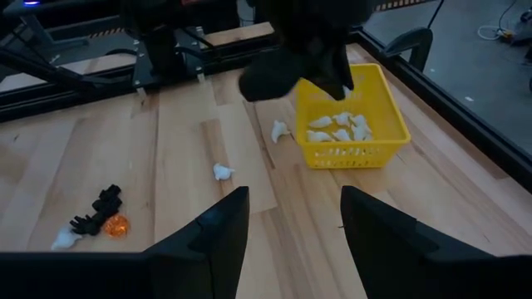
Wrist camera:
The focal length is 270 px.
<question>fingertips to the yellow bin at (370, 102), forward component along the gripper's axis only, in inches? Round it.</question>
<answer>11 inches</answer>
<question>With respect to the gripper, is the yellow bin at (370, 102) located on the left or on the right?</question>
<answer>Right</answer>
